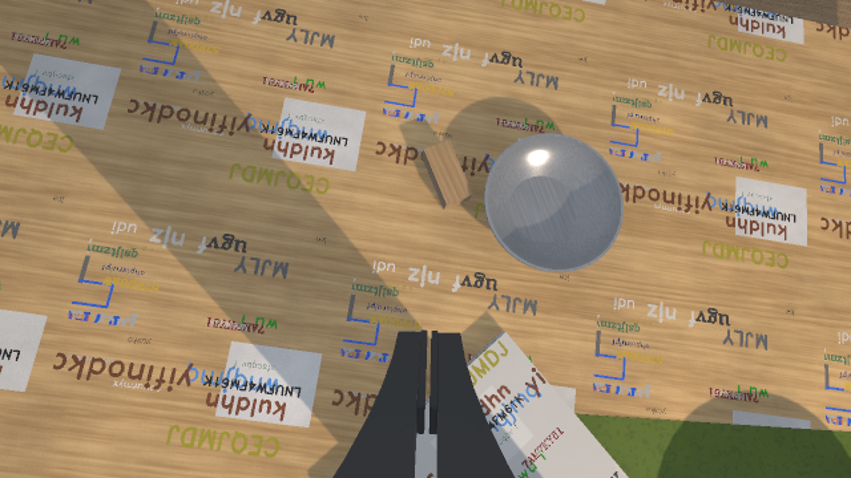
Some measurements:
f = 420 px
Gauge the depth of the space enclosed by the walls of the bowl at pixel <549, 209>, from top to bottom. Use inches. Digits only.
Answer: 0.8
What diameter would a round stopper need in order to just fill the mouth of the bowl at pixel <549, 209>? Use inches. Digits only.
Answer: 3.3
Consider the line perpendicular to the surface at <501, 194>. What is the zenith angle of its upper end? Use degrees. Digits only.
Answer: 32
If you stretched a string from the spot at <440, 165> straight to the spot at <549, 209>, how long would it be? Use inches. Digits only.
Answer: 3.1
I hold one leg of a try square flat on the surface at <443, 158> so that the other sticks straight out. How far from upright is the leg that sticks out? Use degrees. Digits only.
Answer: 0
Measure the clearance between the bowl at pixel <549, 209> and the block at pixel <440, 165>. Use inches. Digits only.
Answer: 0.3
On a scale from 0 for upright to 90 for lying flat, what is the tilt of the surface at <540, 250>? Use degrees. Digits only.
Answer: 59
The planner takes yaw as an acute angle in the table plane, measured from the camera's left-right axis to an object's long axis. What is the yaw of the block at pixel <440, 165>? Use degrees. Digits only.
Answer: 68
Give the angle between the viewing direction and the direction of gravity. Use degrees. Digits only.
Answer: 11
